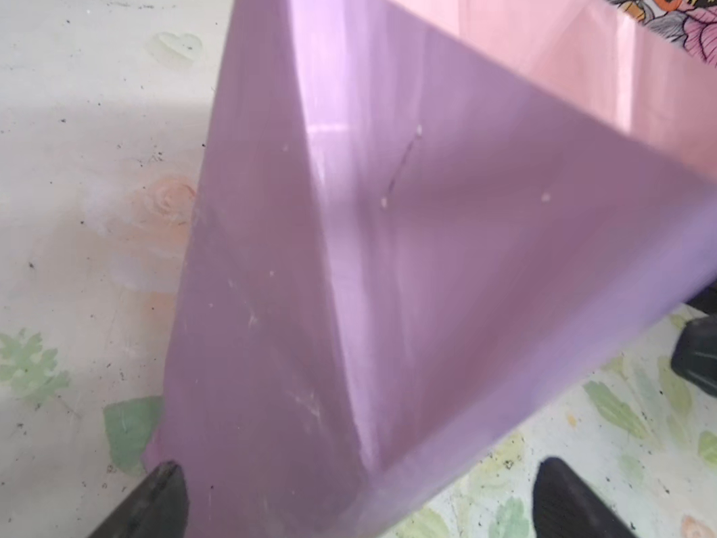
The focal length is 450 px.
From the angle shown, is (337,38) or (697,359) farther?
(697,359)

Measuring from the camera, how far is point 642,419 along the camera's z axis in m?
0.334

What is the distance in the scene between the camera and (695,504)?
1.008ft

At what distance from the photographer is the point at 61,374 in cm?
19.6

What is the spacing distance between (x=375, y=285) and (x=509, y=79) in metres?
0.035

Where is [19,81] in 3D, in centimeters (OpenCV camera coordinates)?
(-20.5, -10.6, 26.9)

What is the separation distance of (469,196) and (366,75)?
23 millimetres

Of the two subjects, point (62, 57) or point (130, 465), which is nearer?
point (130, 465)

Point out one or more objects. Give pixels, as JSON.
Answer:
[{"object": "paper", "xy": [431, 231]}]

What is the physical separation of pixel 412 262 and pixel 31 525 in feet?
0.578

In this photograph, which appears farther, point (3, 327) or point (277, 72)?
point (3, 327)

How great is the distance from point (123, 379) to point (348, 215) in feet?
0.571

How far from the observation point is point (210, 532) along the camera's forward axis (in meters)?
0.159

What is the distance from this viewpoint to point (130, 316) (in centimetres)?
22.1

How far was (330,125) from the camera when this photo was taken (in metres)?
0.070

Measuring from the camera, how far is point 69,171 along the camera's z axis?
250 millimetres

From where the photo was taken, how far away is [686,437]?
13.46 inches

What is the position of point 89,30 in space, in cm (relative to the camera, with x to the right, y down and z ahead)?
(-19.5, -16.3, 32.0)
